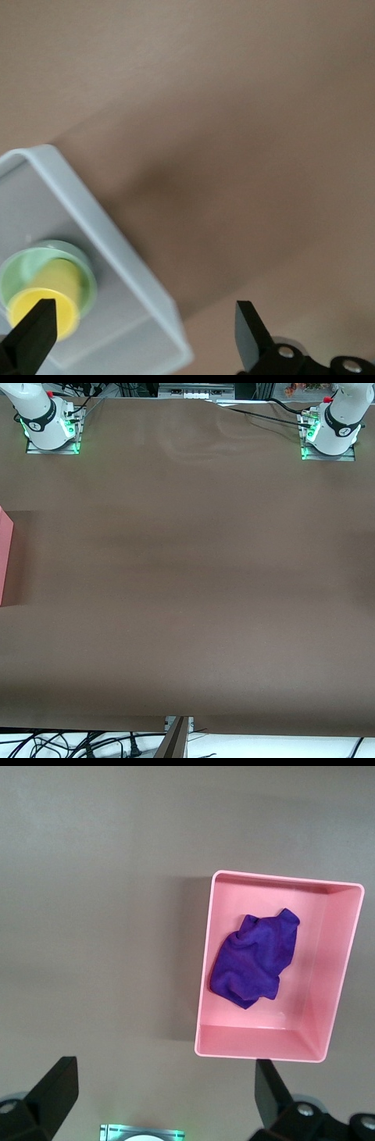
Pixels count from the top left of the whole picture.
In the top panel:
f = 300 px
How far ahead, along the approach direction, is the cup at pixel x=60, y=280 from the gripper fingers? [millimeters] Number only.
192

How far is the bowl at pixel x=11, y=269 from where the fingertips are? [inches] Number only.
12.5

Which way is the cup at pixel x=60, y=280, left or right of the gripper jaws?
left

